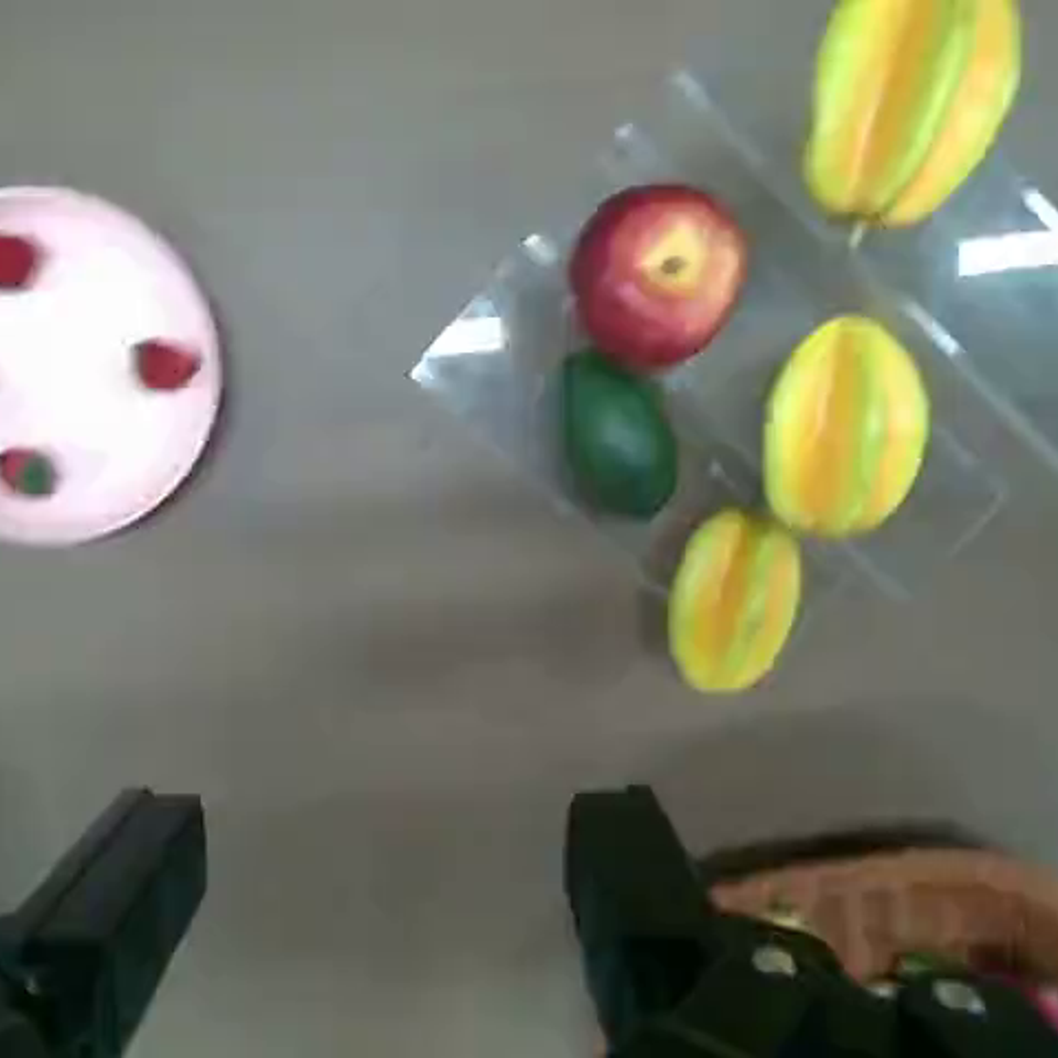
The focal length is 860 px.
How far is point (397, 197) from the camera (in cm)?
50.1
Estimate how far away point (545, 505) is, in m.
0.538
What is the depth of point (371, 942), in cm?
58.2
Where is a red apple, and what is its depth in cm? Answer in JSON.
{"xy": [662, 252], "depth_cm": 35.9}
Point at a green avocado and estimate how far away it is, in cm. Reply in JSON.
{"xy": [618, 439], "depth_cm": 44.8}
